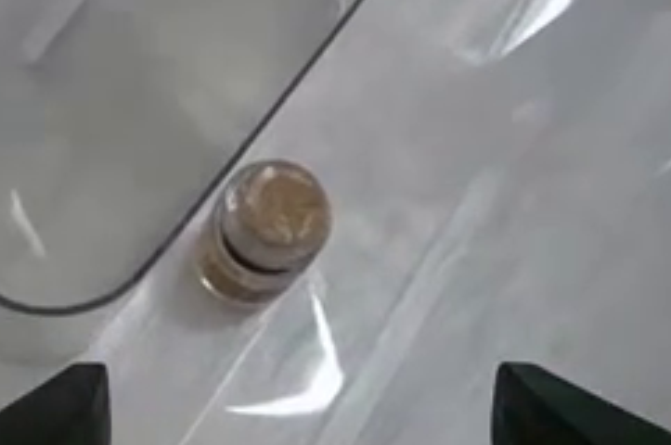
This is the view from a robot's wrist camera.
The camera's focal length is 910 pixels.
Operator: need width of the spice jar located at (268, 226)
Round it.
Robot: roughly 0.04m
